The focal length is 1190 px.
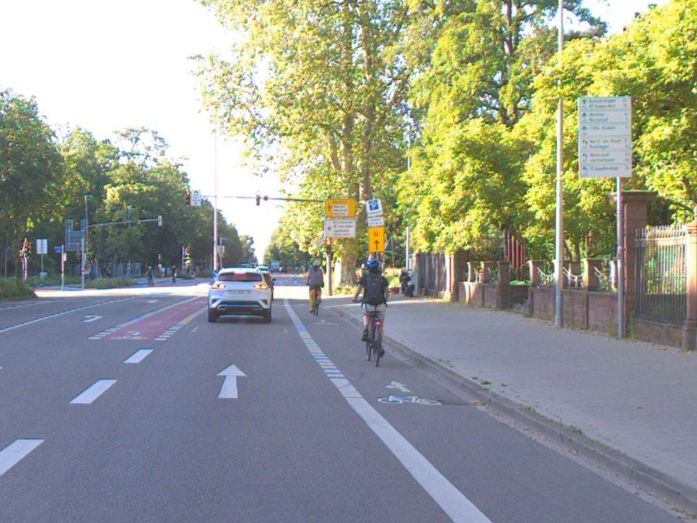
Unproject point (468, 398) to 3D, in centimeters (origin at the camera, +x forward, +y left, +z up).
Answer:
(1565, -156, -170)

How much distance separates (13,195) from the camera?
59046 mm

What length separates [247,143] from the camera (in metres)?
71.7

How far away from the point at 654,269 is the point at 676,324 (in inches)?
69.6

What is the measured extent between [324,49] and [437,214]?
62.3 feet

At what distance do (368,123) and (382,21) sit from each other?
796cm

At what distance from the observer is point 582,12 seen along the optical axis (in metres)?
51.2

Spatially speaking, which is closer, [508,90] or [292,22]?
[508,90]

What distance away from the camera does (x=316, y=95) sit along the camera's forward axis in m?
65.9

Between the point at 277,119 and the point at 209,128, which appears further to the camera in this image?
the point at 209,128

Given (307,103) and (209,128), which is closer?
(307,103)

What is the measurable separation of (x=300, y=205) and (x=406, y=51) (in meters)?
18.1

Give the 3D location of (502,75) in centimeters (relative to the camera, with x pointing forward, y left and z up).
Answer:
(5138, -652, 755)

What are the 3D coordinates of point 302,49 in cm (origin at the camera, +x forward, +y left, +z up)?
(6119, 241, 1040)

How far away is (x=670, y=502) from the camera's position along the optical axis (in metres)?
8.62

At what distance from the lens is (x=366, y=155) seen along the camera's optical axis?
71907 millimetres

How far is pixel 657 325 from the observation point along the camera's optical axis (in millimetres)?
22466

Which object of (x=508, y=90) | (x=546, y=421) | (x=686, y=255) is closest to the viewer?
(x=546, y=421)

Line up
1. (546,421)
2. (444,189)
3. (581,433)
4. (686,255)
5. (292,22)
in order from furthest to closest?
(292,22)
(444,189)
(686,255)
(546,421)
(581,433)

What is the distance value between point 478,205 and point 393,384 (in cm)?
2436

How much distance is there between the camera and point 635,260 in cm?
2411

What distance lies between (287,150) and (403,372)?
4866cm

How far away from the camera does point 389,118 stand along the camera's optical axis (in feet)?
221
